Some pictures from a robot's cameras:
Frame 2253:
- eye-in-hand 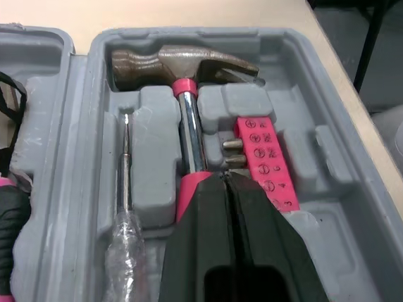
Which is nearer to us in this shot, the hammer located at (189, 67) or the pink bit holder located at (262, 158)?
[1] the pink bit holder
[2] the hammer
[1]
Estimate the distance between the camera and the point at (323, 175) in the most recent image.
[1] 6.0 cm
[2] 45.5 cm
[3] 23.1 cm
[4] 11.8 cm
[4]
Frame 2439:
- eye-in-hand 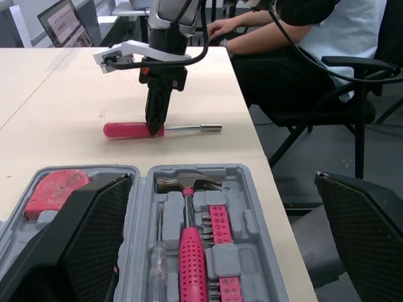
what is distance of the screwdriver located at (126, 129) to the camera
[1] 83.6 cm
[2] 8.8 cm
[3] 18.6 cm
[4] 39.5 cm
[4]
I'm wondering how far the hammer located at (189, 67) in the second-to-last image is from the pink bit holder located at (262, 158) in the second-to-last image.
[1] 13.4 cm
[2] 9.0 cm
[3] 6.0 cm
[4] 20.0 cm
[3]
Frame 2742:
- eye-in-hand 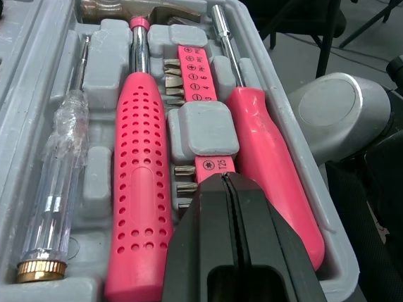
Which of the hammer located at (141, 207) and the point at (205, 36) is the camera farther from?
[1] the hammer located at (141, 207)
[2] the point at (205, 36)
[2]
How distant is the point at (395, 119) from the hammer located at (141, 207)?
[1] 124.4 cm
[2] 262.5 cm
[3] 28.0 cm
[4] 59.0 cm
[3]
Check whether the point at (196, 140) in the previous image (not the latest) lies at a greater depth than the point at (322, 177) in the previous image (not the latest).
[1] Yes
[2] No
[1]
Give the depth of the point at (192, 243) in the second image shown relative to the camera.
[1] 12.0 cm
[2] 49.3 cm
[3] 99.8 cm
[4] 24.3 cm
[4]
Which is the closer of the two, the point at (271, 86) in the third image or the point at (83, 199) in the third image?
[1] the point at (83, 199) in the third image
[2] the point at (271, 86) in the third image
[1]
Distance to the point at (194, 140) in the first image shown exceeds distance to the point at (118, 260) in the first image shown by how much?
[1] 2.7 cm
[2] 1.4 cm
[1]
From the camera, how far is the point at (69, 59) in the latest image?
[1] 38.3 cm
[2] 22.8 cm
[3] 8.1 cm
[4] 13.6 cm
[4]
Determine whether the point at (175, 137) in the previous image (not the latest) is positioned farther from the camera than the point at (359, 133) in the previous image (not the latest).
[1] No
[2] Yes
[1]
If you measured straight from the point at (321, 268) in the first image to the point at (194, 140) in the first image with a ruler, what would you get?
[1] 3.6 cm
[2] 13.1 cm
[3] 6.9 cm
[3]
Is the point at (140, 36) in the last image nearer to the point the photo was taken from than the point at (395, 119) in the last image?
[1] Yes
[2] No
[1]
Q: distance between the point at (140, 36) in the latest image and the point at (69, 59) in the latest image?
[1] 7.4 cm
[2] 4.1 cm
[2]
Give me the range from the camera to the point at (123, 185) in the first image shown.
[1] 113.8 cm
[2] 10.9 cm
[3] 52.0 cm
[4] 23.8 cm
[2]
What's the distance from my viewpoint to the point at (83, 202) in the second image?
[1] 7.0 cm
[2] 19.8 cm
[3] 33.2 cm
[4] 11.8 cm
[1]
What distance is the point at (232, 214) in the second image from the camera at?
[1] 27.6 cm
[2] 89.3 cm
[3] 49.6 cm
[1]
